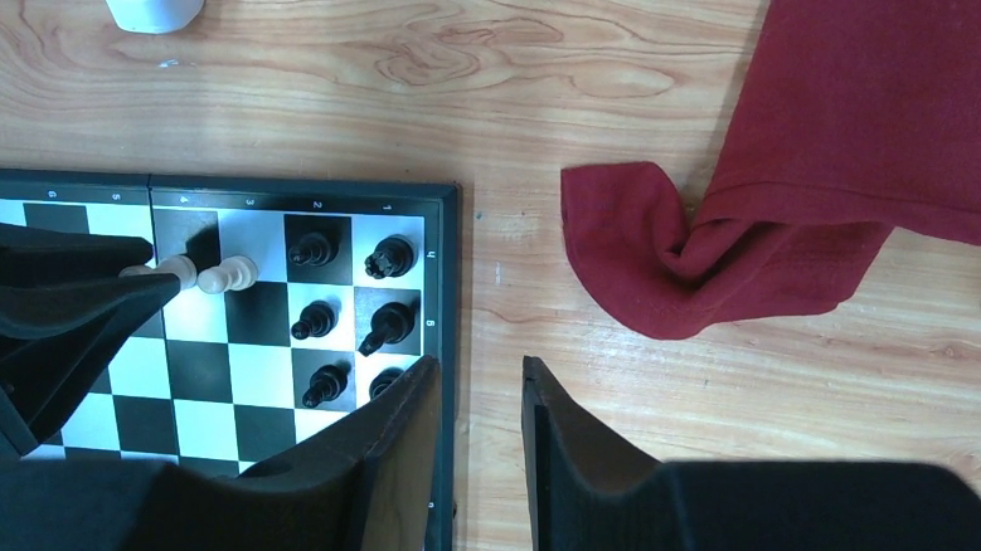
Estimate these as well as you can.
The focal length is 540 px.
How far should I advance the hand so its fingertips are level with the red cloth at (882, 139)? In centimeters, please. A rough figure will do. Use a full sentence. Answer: The forward offset of the red cloth from the gripper's fingertips along the gripper's pointing direction is 8 centimeters.
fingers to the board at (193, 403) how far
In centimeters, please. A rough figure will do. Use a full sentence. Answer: The gap from the gripper tips to the board is around 19 centimeters.
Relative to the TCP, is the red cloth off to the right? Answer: Yes
